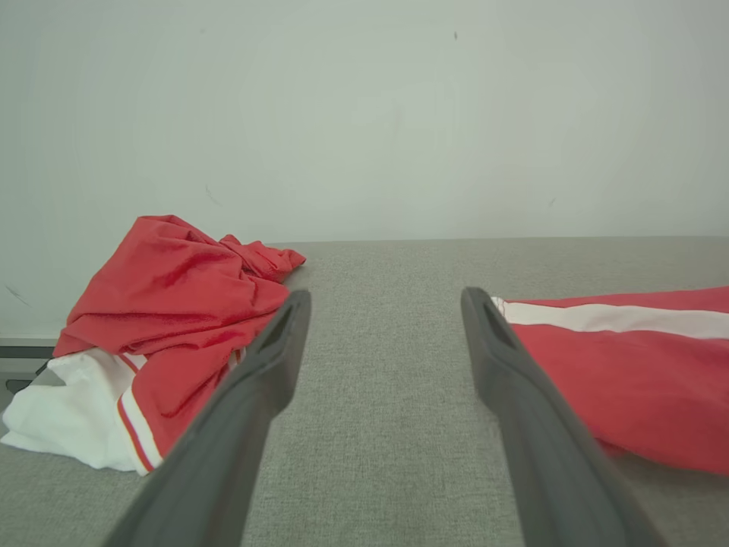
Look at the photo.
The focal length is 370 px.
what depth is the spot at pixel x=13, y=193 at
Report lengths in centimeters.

63.2

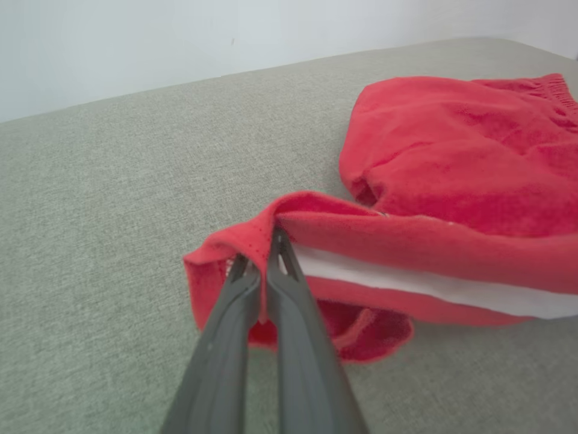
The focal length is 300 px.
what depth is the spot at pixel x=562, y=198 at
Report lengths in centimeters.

14.2

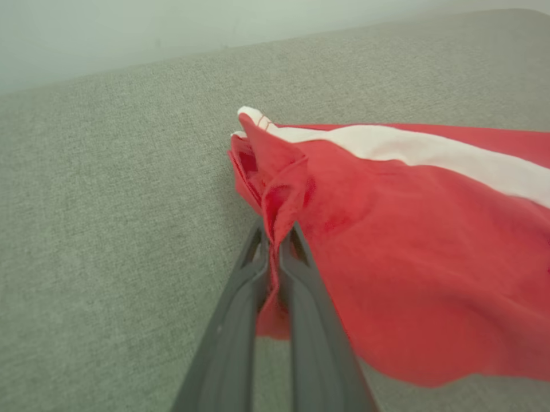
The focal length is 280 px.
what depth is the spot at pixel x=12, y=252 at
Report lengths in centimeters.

13.0

